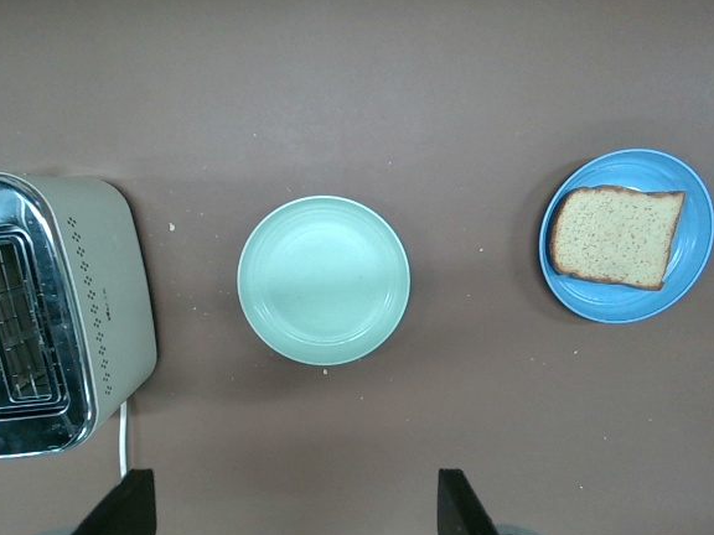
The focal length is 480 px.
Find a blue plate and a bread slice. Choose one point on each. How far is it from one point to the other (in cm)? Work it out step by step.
Blue plate: at (637, 169), depth ≈ 54.0 cm
Bread slice: at (612, 233), depth ≈ 54.2 cm
Offset in the image plane ≈ 7.8 cm
Depth offset = 54.2 − 54.0 = 0.2 cm
Distance = √(offset in the image plane² + depth offset²) = √(7.8² + 0.2²) = 7.8 cm
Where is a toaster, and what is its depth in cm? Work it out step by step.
Location: (45, 249)
Edges: (42, 176), (42, 453)
Apparent size = 453 − 176 = 277 px
Physical size ≈ 24.6 cm
Depth = focal length × physical size / apparent size = 480 × 24.6 / 277 = 42.6 cm
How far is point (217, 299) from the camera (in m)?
0.59
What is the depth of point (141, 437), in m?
0.63
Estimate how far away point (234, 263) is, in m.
0.58
